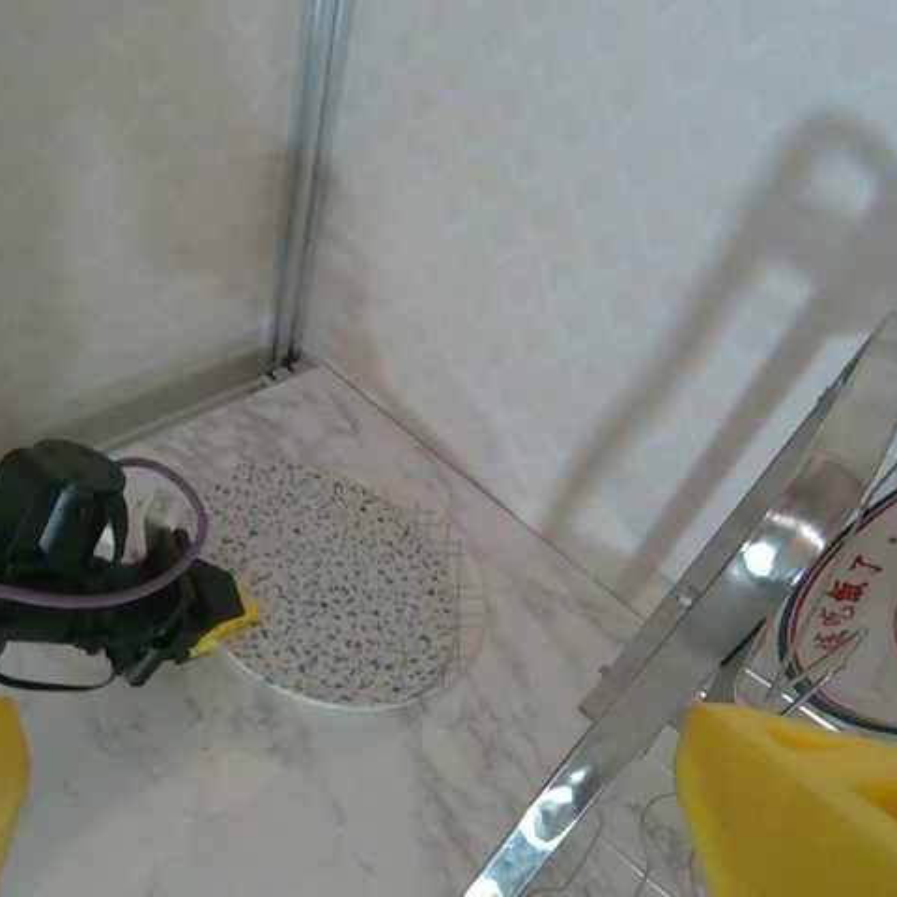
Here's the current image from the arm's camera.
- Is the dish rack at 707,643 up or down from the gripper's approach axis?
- down
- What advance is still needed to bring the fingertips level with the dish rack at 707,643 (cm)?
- ~13.7 cm
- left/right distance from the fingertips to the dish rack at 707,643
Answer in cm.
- 12.4 cm to the right
